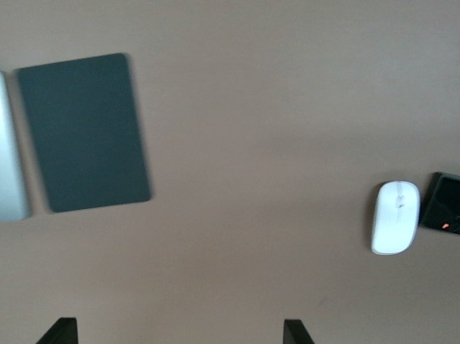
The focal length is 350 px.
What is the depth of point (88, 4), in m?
0.449
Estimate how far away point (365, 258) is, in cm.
54.5
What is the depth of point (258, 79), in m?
0.474
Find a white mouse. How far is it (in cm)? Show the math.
Position in the image: (396, 214)
Edges: (391, 254), (401, 181)
Span in pixels = sqrt((401 - 391)**2 + (254 - 181)**2) = 74 px
Real span ~ 11.1 cm
Distance from the camera = focal length * real span / span in pixels = 350 * 11.1 / 74 = 52.5 cm
